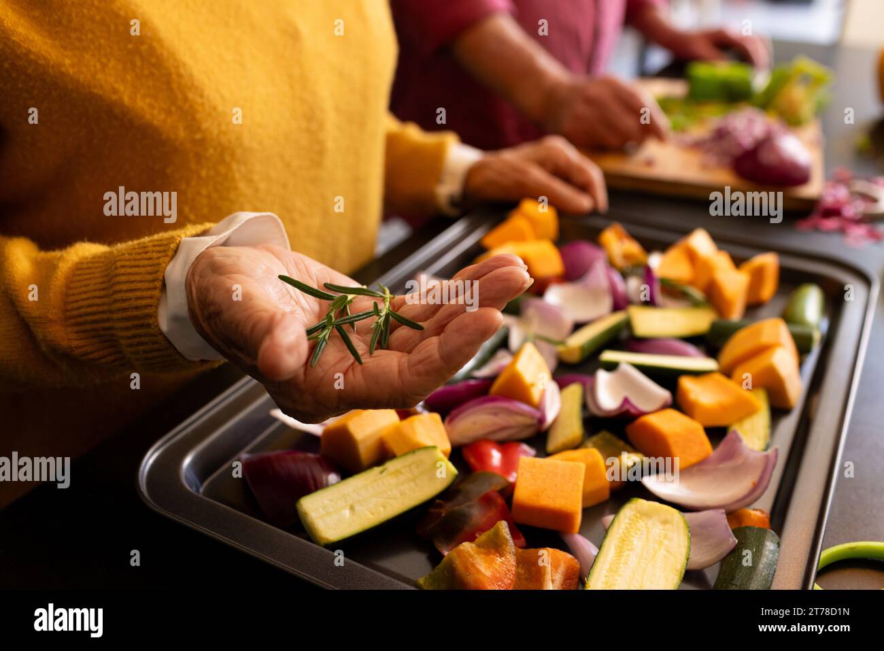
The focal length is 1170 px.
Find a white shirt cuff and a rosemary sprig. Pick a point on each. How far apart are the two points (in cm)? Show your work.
White shirt cuff: pixel (185, 258), depth ≈ 56.2 cm
Rosemary sprig: pixel (350, 318), depth ≈ 56.0 cm
Difference in the image plane ≈ 8.5 cm
Depth difference = 56.2 - 56.0 = 0.2 cm
Distance = √(difference in the image plane² + depth difference²) = √(8.5² + 0.2²) = 8.5 cm
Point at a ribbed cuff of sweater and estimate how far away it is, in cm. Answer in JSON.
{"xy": [124, 305], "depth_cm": 57.1}
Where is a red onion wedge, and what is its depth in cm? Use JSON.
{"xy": [719, 477], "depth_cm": 63.1}
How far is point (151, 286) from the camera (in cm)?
56.4
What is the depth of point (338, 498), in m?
0.598
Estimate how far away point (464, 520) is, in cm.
58.6
